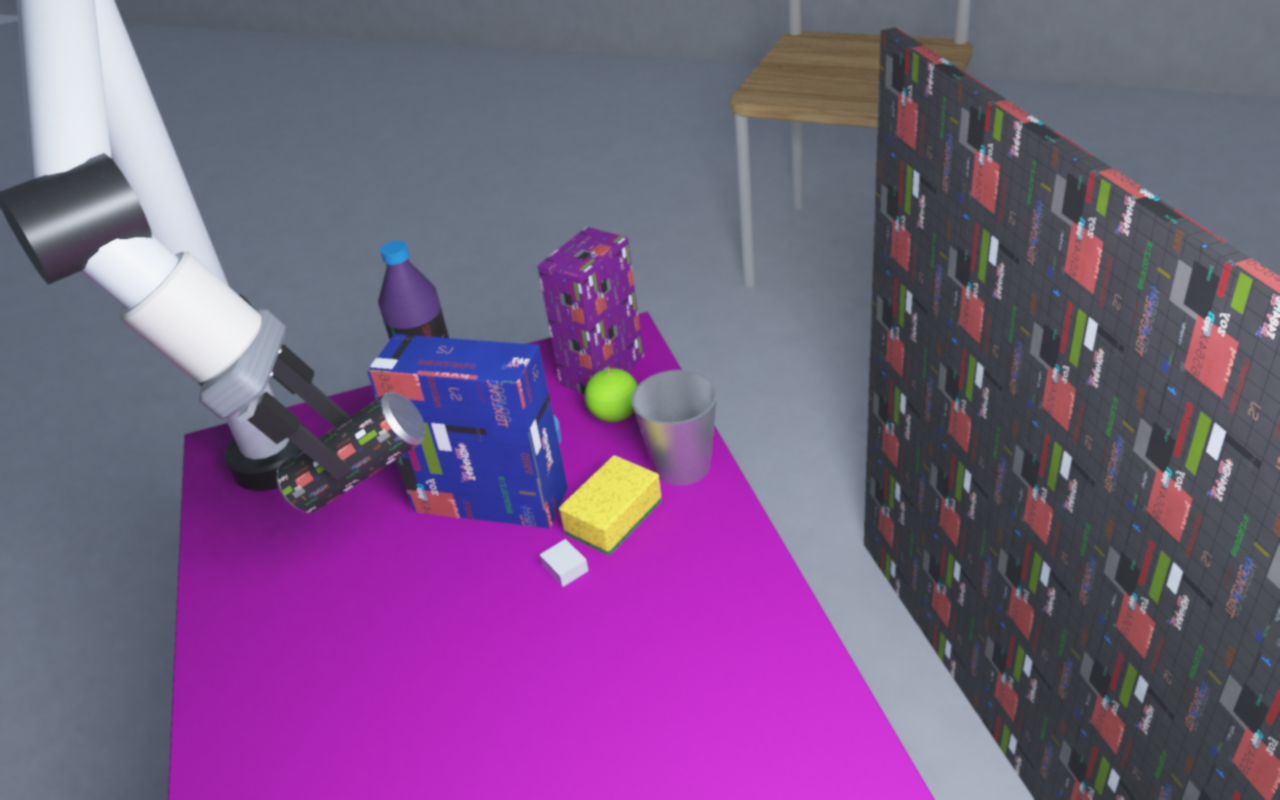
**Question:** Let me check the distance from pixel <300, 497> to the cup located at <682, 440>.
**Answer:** 38.4 cm

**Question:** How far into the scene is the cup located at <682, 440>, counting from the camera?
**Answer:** 111.7 cm

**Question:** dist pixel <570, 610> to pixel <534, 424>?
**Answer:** 18.5 cm

